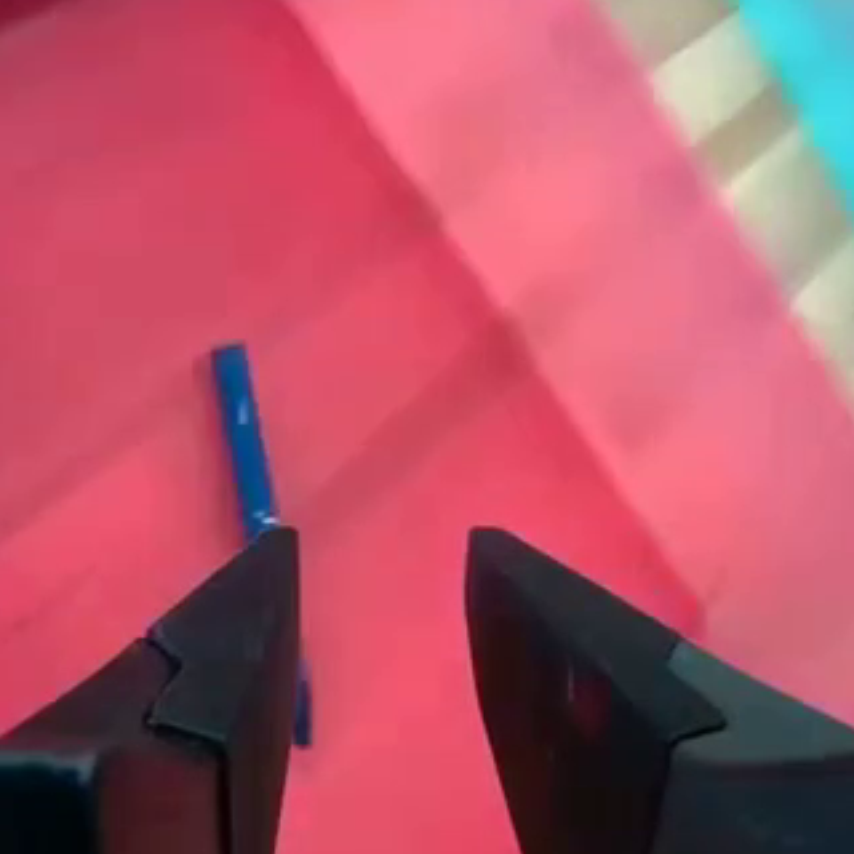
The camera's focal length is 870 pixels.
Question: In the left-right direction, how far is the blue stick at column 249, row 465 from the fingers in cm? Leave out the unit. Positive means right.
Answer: -2.6

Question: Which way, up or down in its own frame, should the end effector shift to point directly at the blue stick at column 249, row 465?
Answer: down

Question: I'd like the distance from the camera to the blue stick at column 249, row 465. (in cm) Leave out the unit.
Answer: 19.7

